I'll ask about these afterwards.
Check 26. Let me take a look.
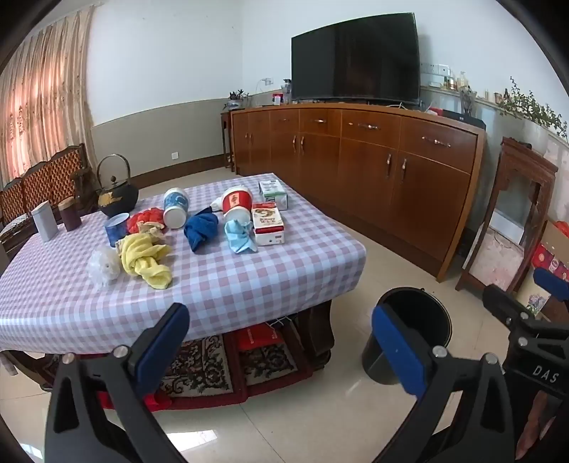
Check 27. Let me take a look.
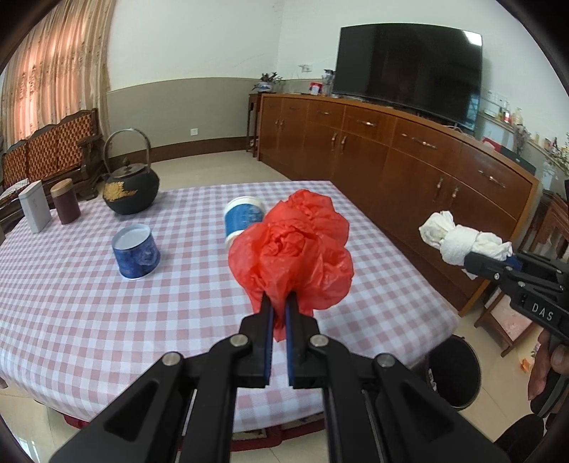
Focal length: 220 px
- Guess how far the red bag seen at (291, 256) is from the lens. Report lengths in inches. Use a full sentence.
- Seen from the camera, the red bag seen at (291, 256) lies at a depth of 4.4 inches.
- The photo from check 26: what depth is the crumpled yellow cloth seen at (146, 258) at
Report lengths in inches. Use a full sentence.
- The range from the camera to the crumpled yellow cloth seen at (146, 258) is 11.8 inches.
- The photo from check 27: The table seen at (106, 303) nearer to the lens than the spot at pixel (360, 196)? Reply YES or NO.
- YES
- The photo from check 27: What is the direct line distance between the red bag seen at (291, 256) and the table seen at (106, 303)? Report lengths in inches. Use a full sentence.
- Going straight from the red bag seen at (291, 256) to the table seen at (106, 303) covers 11.0 inches.
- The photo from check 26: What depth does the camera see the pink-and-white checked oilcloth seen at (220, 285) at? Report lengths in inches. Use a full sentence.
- The depth of the pink-and-white checked oilcloth seen at (220, 285) is 11.7 inches.
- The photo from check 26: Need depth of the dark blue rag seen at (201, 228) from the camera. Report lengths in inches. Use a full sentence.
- Relative to the camera, the dark blue rag seen at (201, 228) sits at a depth of 14.2 inches.
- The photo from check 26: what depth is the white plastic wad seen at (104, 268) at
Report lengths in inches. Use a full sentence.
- The depth at the white plastic wad seen at (104, 268) is 10.5 inches.
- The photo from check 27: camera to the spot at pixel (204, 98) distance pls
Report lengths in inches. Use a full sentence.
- The spot at pixel (204, 98) lies at roughly 77.5 inches from the camera.
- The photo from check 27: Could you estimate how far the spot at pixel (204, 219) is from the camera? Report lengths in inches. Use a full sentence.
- From the lens, the spot at pixel (204, 219) is about 16.0 inches away.
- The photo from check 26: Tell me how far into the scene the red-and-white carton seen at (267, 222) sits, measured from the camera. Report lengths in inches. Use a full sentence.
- The red-and-white carton seen at (267, 222) lies at roughly 14.6 inches from the camera.
